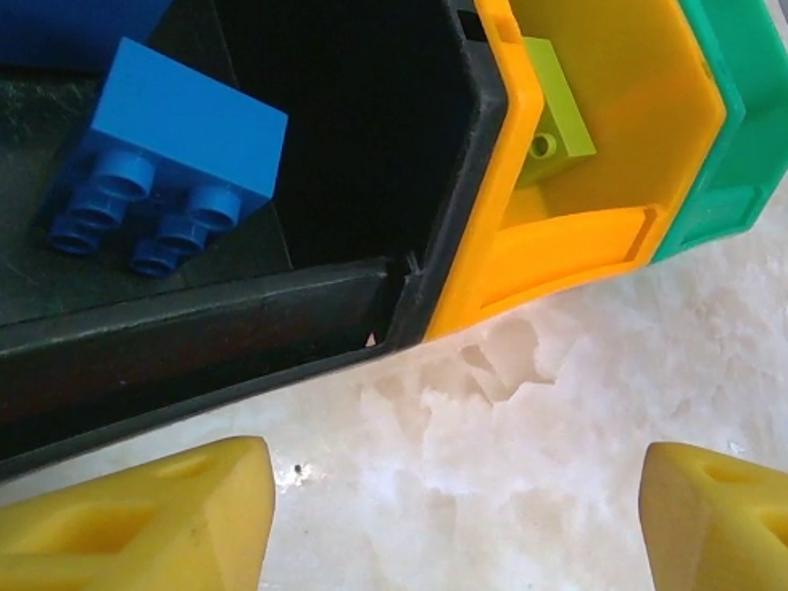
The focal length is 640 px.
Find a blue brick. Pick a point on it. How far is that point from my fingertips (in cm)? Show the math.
Where the fingertips would meet: pixel (457, 471), depth ≈ 9.4 cm
Blue brick: pixel (174, 163), depth ≈ 10.9 cm
Ahead = object depth - fingertip depth = 10.9 - 9.4 = 1.5 cm
Right of the fingertips ≈ -4.9 cm
Down from the fingertips ≈ -4.8 cm
Straight-line distance = sqrt(ahead^2 + right^2 + down^2) = sqrt(1.5^2 + (-4.9)^2 + (-4.8)^2) = 7.0 cm
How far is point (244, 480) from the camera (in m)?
0.083
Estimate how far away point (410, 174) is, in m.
0.137
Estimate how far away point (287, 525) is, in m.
0.151
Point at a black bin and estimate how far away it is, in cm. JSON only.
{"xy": [324, 2], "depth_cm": 14.8}
